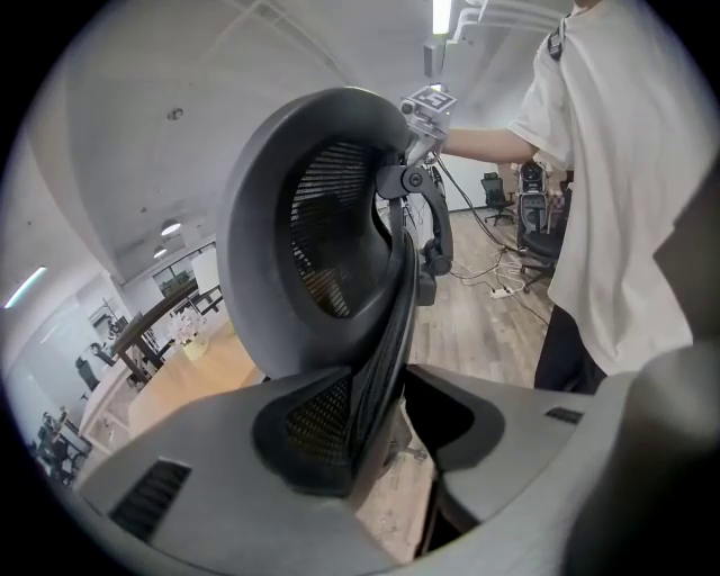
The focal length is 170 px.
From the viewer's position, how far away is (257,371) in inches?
16.92
